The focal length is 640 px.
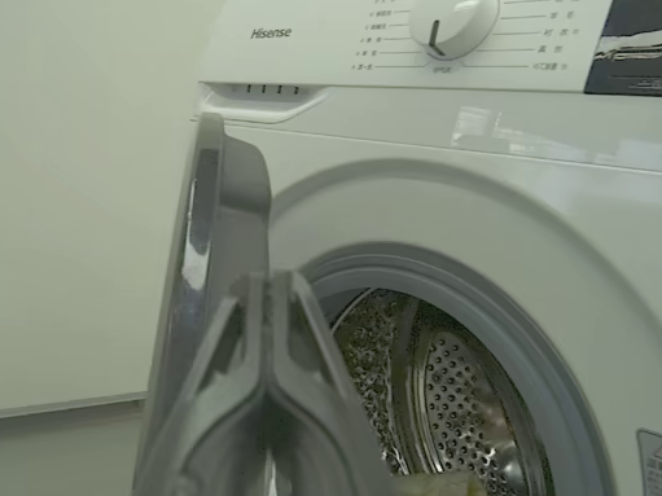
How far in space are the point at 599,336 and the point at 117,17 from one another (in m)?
1.12

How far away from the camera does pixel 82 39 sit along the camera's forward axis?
3.812 ft

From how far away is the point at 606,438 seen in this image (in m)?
0.36

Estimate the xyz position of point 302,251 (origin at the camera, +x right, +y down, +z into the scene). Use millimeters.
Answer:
(-23, 3, 523)

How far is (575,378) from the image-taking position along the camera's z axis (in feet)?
1.22

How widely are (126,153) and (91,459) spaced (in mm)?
646

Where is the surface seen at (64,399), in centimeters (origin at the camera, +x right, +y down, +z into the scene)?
(-57.1, 32.6, 135.7)

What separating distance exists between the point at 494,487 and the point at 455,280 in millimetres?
325

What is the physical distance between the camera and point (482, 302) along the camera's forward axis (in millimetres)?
411

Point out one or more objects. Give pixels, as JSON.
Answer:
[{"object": "steel drum", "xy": [457, 390]}]

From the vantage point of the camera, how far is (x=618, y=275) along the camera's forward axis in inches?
13.55

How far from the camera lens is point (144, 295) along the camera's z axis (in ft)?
4.63

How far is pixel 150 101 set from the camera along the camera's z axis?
128.8 cm

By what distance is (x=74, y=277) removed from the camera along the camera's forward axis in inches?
50.78
